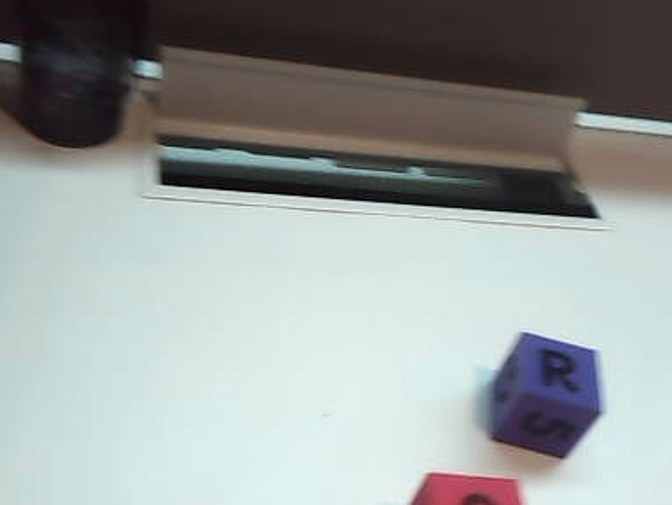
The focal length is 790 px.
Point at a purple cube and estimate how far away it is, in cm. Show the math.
Position in the image: (545, 404)
Edges: (533, 450), (562, 342)
Apparent size = sqrt((562 - 533)^2 + (450 - 342)^2) = 112 px
Physical size: about 6.9 cm
Distance from the camera = focal length * physical size / apparent size = 790 * 6.9 / 112 = 48.7 cm
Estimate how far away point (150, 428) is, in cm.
44.1
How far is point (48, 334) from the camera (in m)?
0.47
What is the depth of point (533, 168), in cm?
71.8
